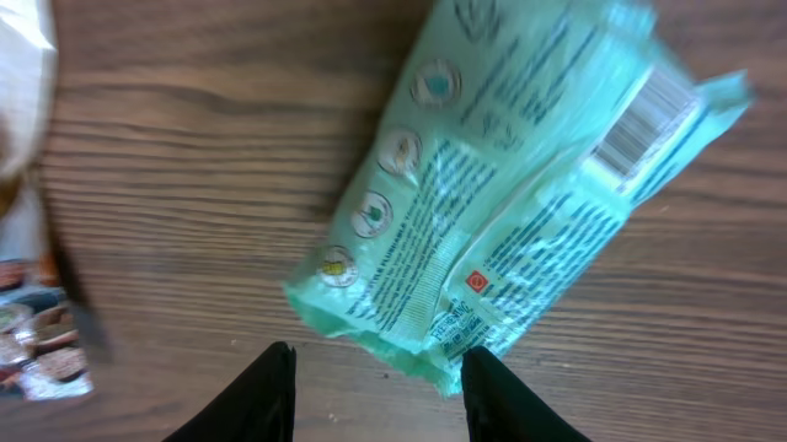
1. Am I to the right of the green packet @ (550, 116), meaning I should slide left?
no
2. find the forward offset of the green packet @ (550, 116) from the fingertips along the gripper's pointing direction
~18 mm
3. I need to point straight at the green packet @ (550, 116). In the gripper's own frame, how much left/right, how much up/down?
right 36 mm, then up 55 mm
